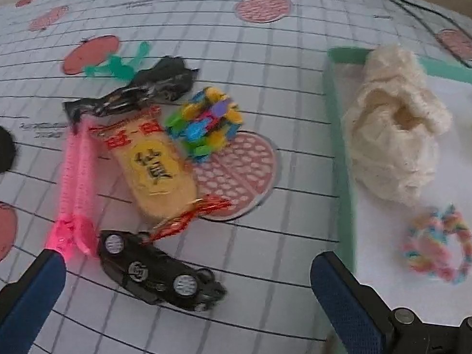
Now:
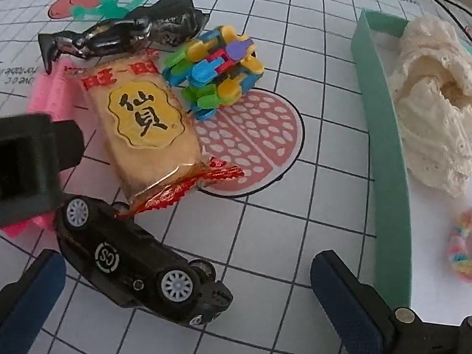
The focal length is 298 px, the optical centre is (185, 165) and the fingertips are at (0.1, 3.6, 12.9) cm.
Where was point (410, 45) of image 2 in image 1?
[367, 78]
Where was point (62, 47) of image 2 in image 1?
[83, 111]
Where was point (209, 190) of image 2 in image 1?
[207, 217]
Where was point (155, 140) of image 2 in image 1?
[164, 187]
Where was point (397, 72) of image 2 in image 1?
[353, 106]
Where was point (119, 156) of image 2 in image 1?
[139, 200]
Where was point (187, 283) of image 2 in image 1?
[192, 283]
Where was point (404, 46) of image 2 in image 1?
[364, 77]
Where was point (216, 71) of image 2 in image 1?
[205, 129]
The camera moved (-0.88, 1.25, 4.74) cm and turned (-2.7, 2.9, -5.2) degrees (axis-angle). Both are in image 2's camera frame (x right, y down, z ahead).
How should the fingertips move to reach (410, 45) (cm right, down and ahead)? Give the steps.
In image 1: (367, 78)
Lens distortion: too large to triangulate
Estimated depth: about 12.8 cm
Right of the camera: about 13.3 cm
Down from the camera: about -7.2 cm
Offset = (right, down, depth) - fingertips = (13.3, -7.2, 12.8) - (0.1, 3.6, 12.9) = (13.2, -10.8, -0.1) cm
Between the fingers? no
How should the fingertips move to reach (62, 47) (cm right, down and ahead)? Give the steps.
In image 1: (83, 111)
Lens distortion: too large to triangulate
Estimated depth: about 14.9 cm
Right of the camera: about -7.0 cm
Down from the camera: about -6.7 cm
Offset = (right, down, depth) - fingertips = (-7.0, -6.7, 14.9) - (0.1, 3.6, 12.9) = (-7.1, -10.3, 2.0) cm
Between the fingers? no
